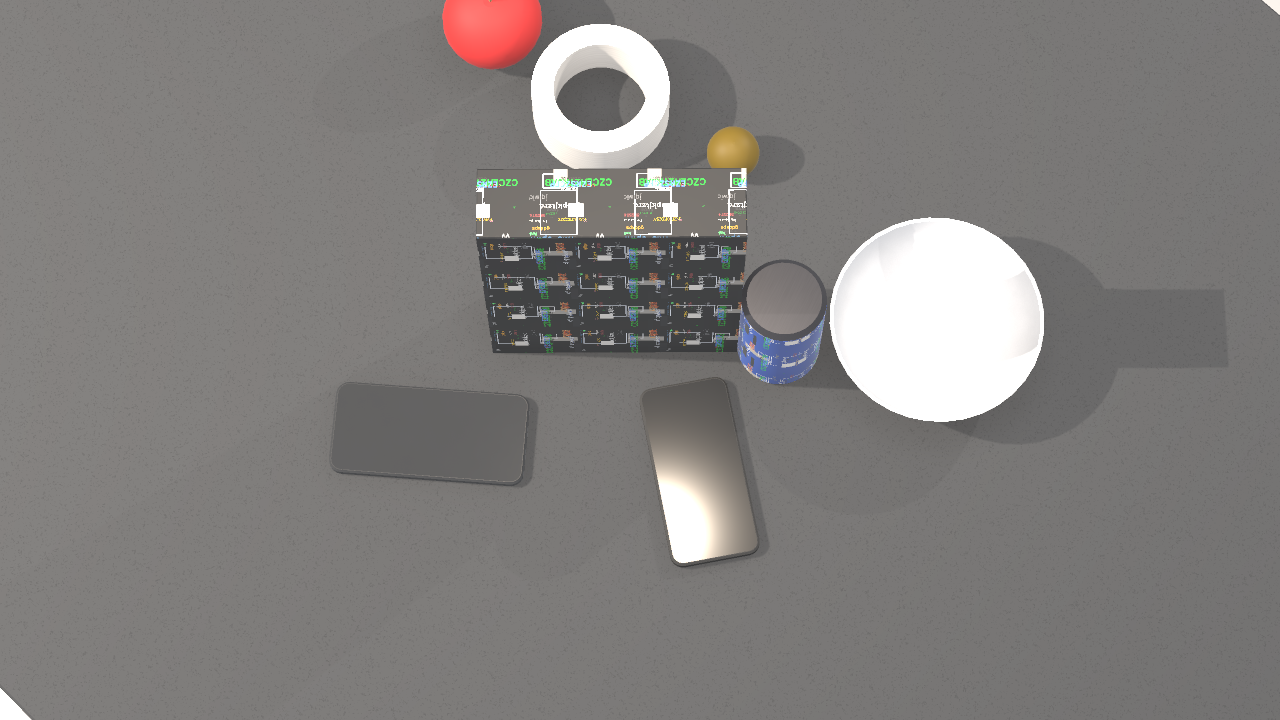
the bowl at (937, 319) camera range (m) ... 2.58
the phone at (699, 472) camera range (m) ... 2.53
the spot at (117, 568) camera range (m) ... 2.52
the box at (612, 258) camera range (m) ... 2.35
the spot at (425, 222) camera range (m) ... 2.60
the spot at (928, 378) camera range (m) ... 2.56
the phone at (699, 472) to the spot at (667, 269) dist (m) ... 0.22
